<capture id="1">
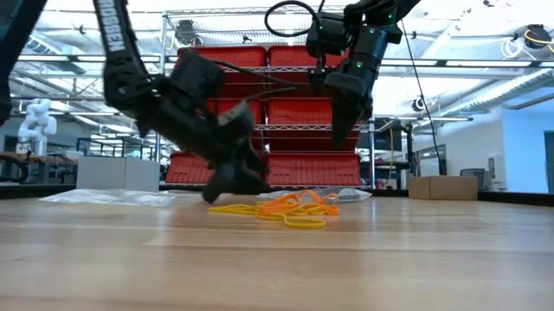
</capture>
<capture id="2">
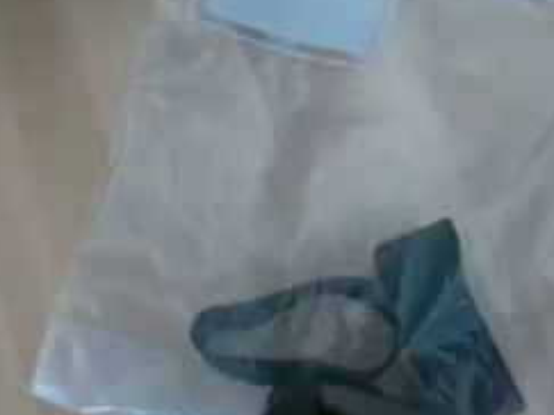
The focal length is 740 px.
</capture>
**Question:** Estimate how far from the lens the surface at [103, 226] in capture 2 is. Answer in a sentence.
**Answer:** Looking through the camera, the surface at [103, 226] in capture 2 is about 202 mm away.

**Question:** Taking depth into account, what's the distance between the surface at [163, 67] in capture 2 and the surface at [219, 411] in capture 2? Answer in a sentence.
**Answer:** The Euclidean distance from the surface at [163, 67] in capture 2 to the surface at [219, 411] in capture 2 measures 96 mm.

